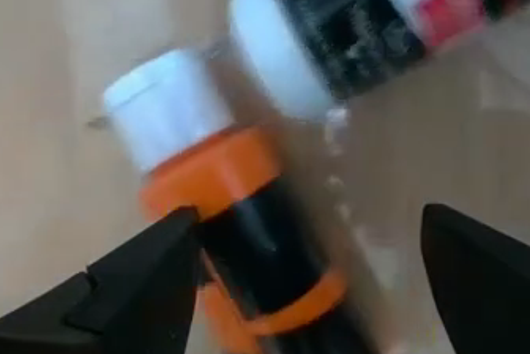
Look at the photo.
Would the claim 'the orange paint bottle at (x=289, y=332) sits to the left of the cap at (x=166, y=106) from the camera's view' be accurate? no
In a left-right mirrored copy of the photo, which side of the orange paint bottle at (x=289, y=332) is the cap at (x=166, y=106) on, right or left? right
With y measured downward from the top of the image, whose center has the lower y number, the orange paint bottle at (x=289, y=332) or the cap at (x=166, y=106)? the cap
Measuring distance in pixels from the image's bottom edge, which of the orange paint bottle at (x=289, y=332) or the cap at (x=166, y=106) is farther? the cap
